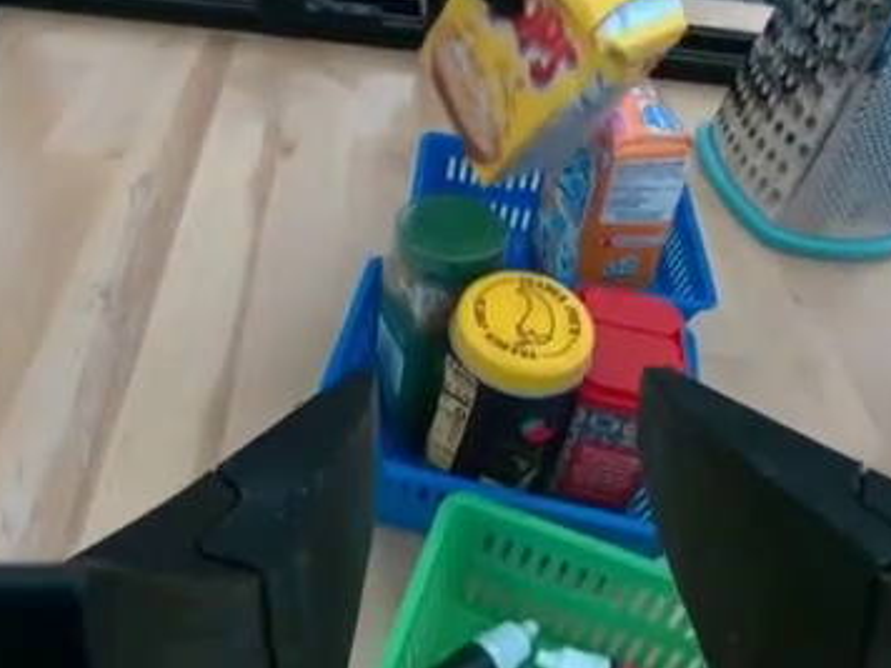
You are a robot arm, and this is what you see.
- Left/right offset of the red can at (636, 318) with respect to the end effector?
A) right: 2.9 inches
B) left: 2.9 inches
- A)
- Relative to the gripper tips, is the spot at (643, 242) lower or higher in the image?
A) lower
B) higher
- B)
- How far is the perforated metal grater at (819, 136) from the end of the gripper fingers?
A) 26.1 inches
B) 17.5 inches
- B)
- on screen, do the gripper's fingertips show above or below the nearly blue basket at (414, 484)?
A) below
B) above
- B)
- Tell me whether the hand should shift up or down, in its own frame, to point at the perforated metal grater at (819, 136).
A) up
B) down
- B)
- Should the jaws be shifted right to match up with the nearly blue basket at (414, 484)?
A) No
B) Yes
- A)
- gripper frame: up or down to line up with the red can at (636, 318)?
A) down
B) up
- A)
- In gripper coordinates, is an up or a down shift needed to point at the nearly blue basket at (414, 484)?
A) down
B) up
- A)
